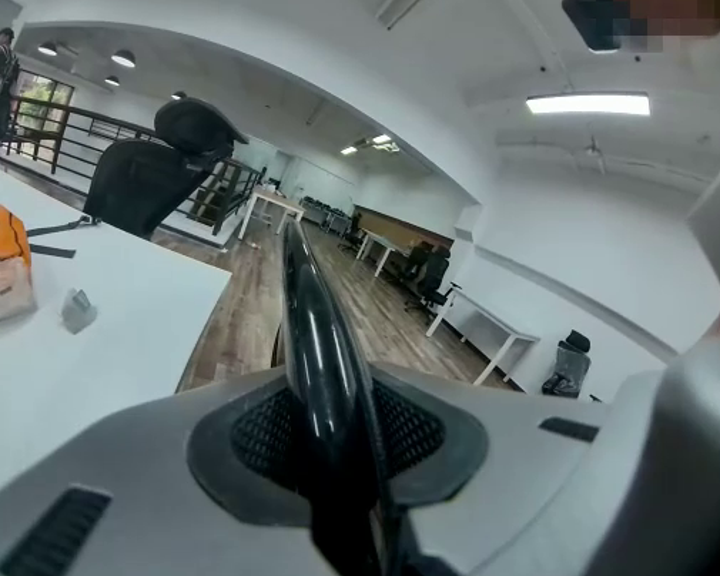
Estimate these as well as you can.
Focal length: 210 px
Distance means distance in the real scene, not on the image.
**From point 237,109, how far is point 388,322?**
I'd say 534.5 cm.

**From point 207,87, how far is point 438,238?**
I'd say 619.1 cm.

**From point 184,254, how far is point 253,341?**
I'd say 121.7 cm.

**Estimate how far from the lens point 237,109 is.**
Estimated at 328.3 cm.

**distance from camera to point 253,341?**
I'd estimate 130.0 cm.

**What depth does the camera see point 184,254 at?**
That's 163.0 cm.

